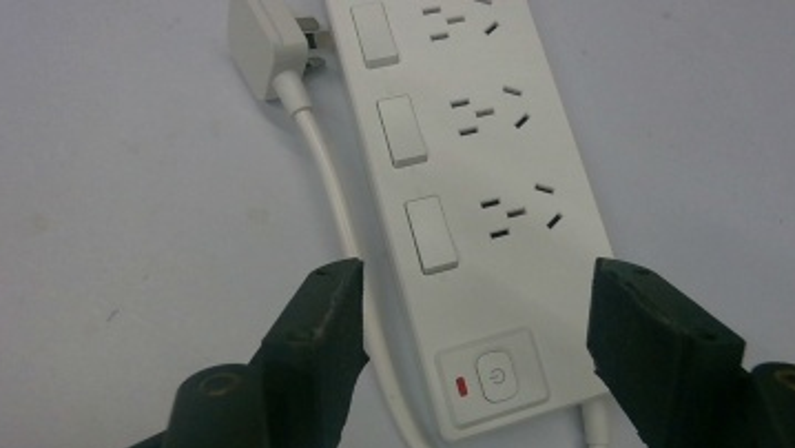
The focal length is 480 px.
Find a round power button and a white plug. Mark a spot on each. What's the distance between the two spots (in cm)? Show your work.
Round power button: pixel (497, 373), depth ≈ 17.8 cm
White plug: pixel (264, 36), depth ≈ 18.4 cm
Offset across the image ≈ 15.6 cm
Depth offset = 18.4 - 17.8 = 0.6 cm
Distance = √(offset across the image² + depth offset²) = √(15.6² + 0.6²) = 15.6 cm
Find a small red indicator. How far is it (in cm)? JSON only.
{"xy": [463, 389], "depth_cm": 17.6}
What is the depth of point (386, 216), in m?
0.187
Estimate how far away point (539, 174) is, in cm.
19.6
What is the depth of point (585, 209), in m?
0.196
